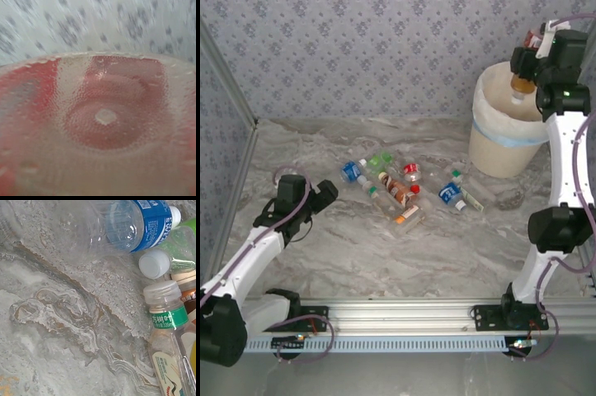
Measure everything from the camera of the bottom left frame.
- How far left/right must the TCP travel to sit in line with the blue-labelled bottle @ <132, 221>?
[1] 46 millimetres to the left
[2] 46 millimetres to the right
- 2
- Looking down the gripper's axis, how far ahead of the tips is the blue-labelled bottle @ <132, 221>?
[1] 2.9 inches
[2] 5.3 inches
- 2
